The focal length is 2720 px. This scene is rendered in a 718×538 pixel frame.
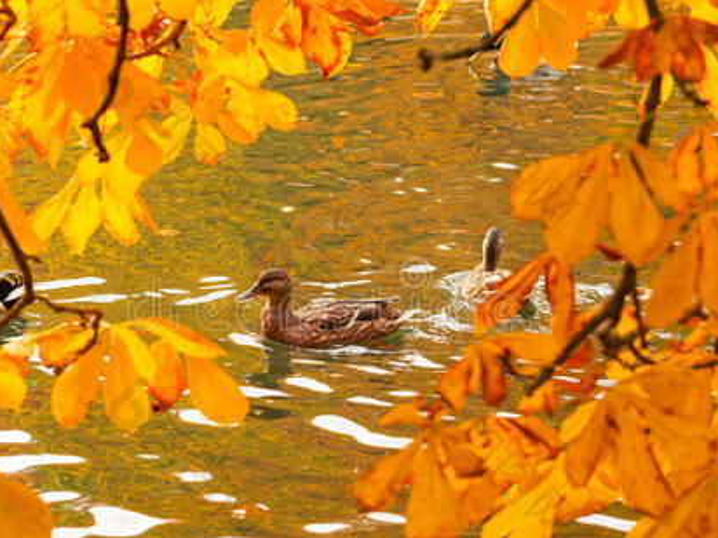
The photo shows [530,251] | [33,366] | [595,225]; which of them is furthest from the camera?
[530,251]

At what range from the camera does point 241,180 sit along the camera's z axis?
23217mm

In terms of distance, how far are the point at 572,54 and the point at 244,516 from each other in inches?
267

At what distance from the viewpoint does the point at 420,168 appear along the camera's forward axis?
23.0m

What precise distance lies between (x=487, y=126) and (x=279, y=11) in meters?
19.4

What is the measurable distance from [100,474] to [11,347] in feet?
26.3

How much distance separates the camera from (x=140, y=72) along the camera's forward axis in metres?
5.41

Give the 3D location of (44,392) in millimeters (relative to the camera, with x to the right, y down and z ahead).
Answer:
(-1808, 711, 15625)

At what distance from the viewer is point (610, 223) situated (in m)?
3.86

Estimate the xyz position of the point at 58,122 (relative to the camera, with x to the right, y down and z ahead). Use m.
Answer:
(-0.60, -0.29, 5.45)

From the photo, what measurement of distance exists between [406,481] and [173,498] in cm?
871

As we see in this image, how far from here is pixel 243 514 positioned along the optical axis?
1258 cm

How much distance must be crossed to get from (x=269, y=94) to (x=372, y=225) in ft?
47.3

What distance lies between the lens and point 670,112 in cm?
2611

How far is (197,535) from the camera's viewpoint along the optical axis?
12178 mm

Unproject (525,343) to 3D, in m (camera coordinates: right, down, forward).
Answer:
(0.28, 0.13, 4.60)

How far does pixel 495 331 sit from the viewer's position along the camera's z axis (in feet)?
59.0

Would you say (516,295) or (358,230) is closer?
(516,295)

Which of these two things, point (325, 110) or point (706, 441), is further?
point (325, 110)

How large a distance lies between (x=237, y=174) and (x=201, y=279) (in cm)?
450

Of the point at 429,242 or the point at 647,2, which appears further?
the point at 429,242

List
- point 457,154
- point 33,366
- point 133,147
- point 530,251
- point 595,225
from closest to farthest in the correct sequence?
point 595,225 → point 133,147 → point 33,366 → point 530,251 → point 457,154

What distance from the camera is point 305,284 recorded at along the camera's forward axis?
19.7 meters
